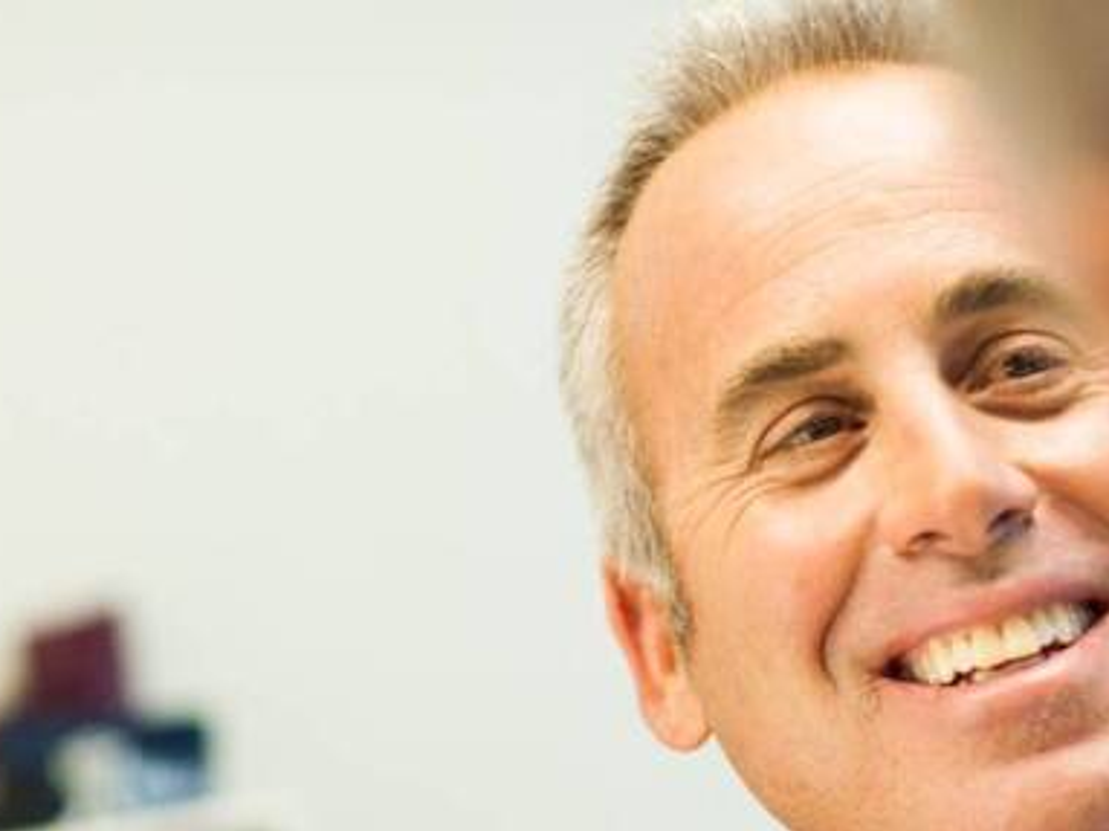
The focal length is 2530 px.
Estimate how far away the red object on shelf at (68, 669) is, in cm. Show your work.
Endpoints: (90, 611), (90, 716)
True size ≈ 10.1 cm
Size in the image = 716 - 611 = 105 px
Distance from the camera = focal length * true size / size in the image = 2530 * 10.1 / 105 = 243.4 cm
